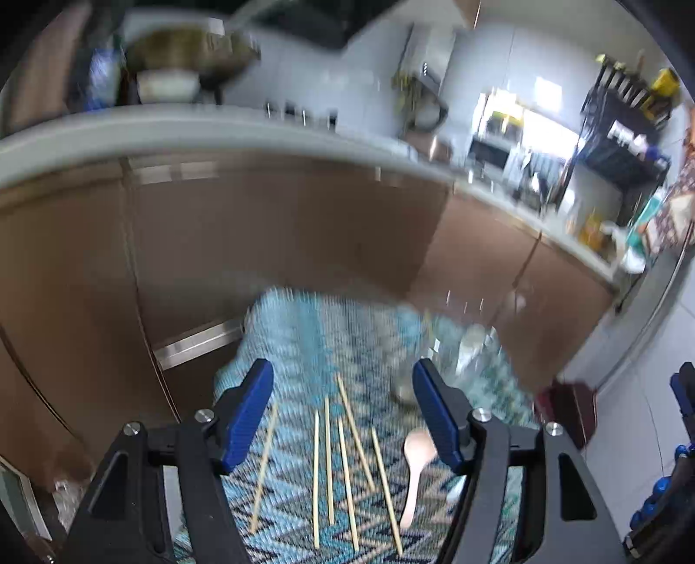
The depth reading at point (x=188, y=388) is 47.7cm.
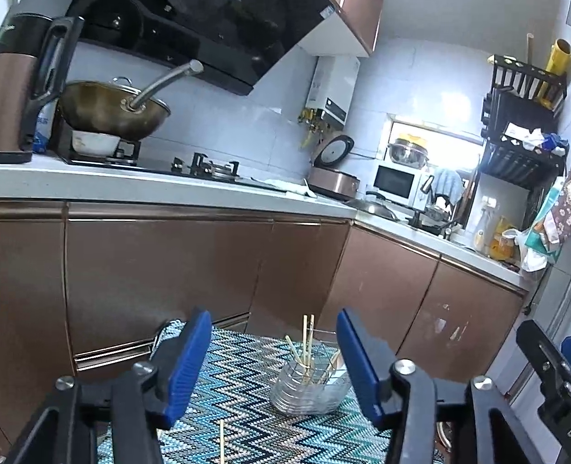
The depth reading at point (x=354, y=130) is 185.6cm.
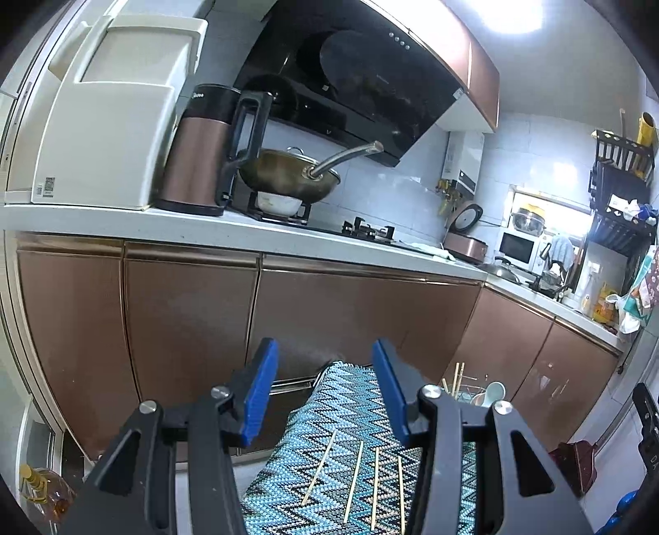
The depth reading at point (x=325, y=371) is 65.7cm.
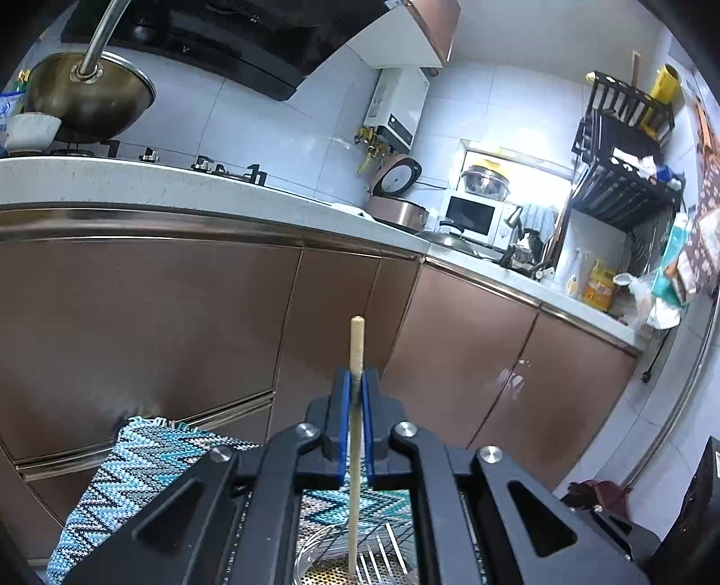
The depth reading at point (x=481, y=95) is 121.3cm.
